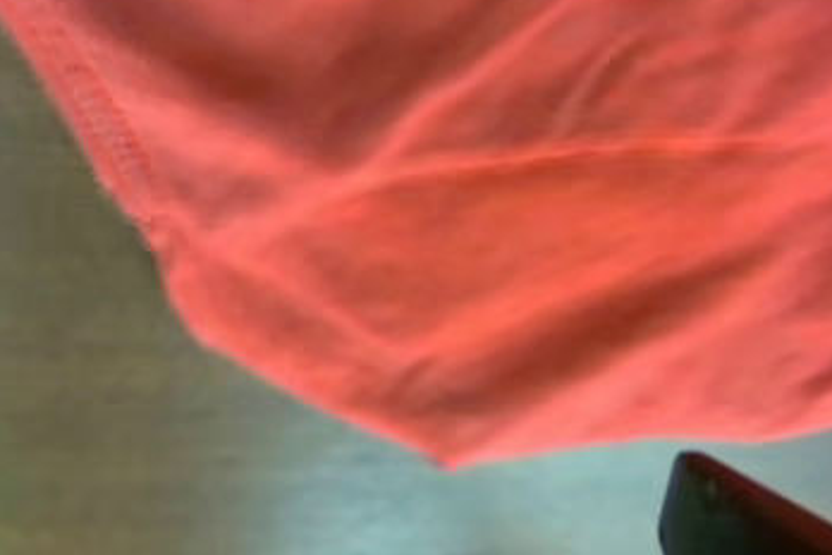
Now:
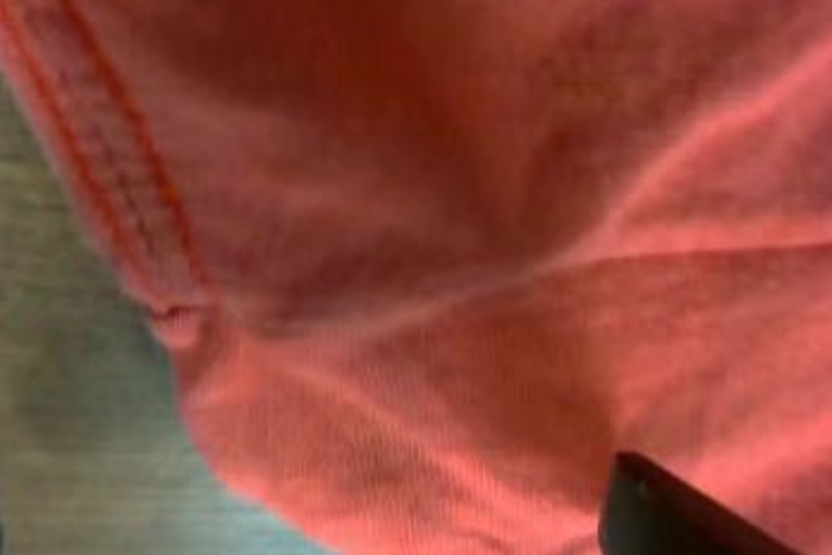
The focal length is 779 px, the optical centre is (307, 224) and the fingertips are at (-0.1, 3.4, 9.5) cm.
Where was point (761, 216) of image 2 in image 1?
[484, 148]
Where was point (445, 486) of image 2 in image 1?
[331, 329]
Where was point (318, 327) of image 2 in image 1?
[234, 227]
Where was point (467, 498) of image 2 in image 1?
[345, 336]
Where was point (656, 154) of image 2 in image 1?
[402, 118]
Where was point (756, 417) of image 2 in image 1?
[521, 275]
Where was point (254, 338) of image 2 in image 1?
[199, 235]
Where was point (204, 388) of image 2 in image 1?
[176, 270]
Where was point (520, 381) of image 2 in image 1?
[360, 258]
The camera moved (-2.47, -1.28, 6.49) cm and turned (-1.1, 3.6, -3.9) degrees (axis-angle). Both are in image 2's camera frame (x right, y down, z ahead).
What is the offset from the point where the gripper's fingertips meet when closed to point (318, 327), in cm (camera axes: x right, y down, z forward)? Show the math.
Same point in image 1: (234, 227)
Lens distortion: small
Corrected for the turn = (234, 227) rotated by (1.1, -3.6, 3.9) degrees = (185, 205)
Shift in x = 185 − 318 = -133 px
Pixels from centre = 185 − 307 = -122 px
Depth = (focal length × move right − pixels from centre × move ahead) ÷ shift = (779 × (-2.47) − (-122) × 6.49) ÷ (-133) = (-1924.13 − (-791.78)) ÷ (-133) = -1132.35 ÷ (-133) = 8.5 cm
Right of the camera = (x − centre x) × depth ÷ focal length = (318 − 307) × 8.5 ÷ 779 = 0.1 cm
Down from the camera = (y − centre y) × depth ÷ focal length = (327 − 224) × 8.5 ÷ 779 = 1.1 cm
From the fingertips = (right, down, depth) − fingertips = (0.1, 1.1, 8.5) − (-0.1, 3.4, 9.5) = (0.2, -2.3, -1.0) cm
Would closing now pinch that exact spot? no
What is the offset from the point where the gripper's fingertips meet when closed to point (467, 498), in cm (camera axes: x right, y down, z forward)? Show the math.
Same point in image 1: (345, 336)
Lens distortion: small
Corrected for the turn = (345, 336) rotated by (1.1, -3.6, 3.9) degrees = (289, 321)
Shift in x = 289 − 467 = -178 px
Pixels from centre = 289 − 307 = -18 px
Depth = (focal length × move right − pixels from centre × move ahead) ÷ shift = (779 × (-2.47) − (-18) × 6.49) ÷ (-178) = (-1924.13 − (-116.82)) ÷ (-178) = -1807.31 ÷ (-178) = 10.2 cm
Right of the camera = (x − centre x) × depth ÷ focal length = (467 − 307) × 10.2 ÷ 779 = 2.1 cm
Down from the camera = (y − centre y) × depth ÷ focal length = (498 − 224) × 10.2 ÷ 779 = 3.6 cm
From the fingertips = (right, down, depth) − fingertips = (2.1, 3.6, 10.2) − (-0.1, 3.4, 9.5) = (2.2, 0.2, 0.7) cm
Would closing now pinch that exact spot? maybe
